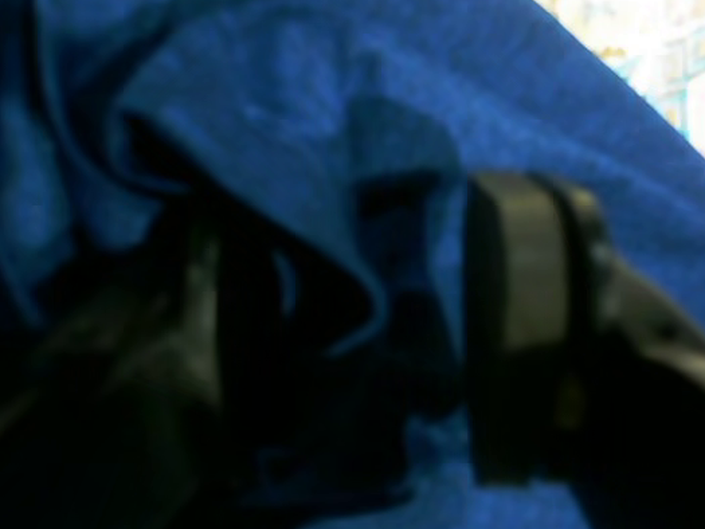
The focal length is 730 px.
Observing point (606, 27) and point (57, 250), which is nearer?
point (57, 250)

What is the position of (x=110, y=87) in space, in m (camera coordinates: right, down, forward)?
(-0.031, -0.023, 0.095)

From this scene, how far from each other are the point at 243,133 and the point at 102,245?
0.96 inches

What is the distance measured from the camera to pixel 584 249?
0.284ft

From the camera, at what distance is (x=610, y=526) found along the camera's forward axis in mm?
85

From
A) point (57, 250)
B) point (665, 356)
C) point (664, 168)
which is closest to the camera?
point (665, 356)

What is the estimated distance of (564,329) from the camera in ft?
0.285

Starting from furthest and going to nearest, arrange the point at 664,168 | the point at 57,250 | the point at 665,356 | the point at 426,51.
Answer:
the point at 664,168, the point at 426,51, the point at 57,250, the point at 665,356

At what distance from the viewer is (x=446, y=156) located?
0.409 feet

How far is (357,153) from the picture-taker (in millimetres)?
118

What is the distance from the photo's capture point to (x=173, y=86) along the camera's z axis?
98 mm

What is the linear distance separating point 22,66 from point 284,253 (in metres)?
0.041

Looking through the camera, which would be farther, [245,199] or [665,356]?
[245,199]

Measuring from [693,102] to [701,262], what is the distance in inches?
1.59

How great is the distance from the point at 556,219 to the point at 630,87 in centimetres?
7.8

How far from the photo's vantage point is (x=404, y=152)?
0.122m

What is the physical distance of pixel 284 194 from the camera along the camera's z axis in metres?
0.106

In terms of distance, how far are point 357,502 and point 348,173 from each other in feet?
0.193

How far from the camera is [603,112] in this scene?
144 mm

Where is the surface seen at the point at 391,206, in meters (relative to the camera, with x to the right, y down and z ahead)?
(0.007, -0.010, 0.121)

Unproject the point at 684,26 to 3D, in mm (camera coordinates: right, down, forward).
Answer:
(79, -57, 169)

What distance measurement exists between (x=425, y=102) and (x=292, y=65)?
25 millimetres

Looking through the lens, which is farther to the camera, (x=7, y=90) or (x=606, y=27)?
(x=606, y=27)
